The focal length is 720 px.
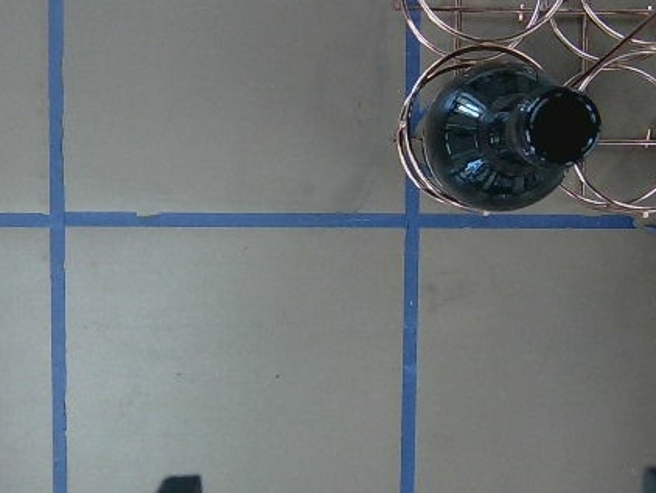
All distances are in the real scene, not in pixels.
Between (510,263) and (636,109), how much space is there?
136 millimetres

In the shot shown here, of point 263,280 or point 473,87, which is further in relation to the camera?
point 263,280

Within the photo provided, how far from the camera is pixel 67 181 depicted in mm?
504

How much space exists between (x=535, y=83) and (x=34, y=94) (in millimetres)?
346

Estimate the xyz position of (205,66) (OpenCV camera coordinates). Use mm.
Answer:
(-83, -123, 491)

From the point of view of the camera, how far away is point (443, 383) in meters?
0.505

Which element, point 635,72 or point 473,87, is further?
point 635,72

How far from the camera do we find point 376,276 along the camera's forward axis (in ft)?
1.640

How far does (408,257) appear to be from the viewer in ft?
1.632

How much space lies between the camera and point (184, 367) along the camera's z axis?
1.684 ft

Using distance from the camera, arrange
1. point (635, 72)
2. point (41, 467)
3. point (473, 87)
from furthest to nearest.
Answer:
point (41, 467) → point (635, 72) → point (473, 87)

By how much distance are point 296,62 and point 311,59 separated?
11 mm

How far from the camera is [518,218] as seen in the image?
0.490 meters

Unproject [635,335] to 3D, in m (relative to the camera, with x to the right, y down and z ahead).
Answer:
(0.215, 0.062, 0.494)

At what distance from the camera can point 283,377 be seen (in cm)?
51.0

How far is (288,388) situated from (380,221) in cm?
13.3

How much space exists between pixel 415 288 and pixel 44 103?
285 millimetres

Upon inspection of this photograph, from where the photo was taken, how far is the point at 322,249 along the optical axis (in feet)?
1.640

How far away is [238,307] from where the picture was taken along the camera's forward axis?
0.507 meters

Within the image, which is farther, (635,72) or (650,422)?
(650,422)

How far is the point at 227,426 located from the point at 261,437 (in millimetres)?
25

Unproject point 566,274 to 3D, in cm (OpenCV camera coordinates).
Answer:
(16.6, 2.0, 49.3)

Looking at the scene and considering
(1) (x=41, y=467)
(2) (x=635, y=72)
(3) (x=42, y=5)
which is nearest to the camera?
(2) (x=635, y=72)
